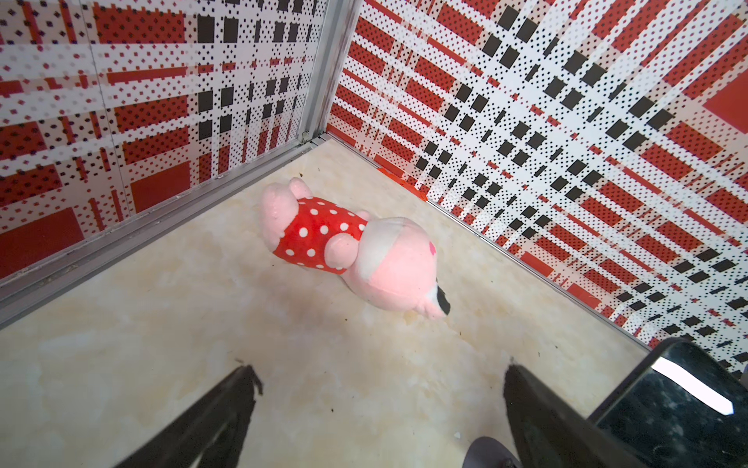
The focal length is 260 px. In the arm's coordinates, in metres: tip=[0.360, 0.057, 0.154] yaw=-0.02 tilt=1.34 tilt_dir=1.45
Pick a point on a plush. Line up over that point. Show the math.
Plush: pixel (348, 247)
Where the gripper would land: (289, 467)
Gap right in the image ≈ 0.002 m
Gap up in the image ≈ 0.125 m
Image right, in the arm's axes = (cos(yaw), sin(yaw)) = (cos(-0.02), sin(-0.02)) = (1.000, -0.020)
Image up, in the arm's axes = (-sin(yaw), cos(yaw)) = (0.020, 1.000)
Move = gap right × image right + gap up × image up = 0.002 × (1.000, -0.020) + 0.125 × (0.020, 1.000) = (0.005, 0.125) m
New position = tip + move = (0.360, 0.057) + (0.005, 0.125) = (0.365, 0.182) m
Length of the move = √(0.005² + 0.125²) = 0.125 m
Lined up already (within 0.02 m)? 0.125 ≥ 0.02, so no
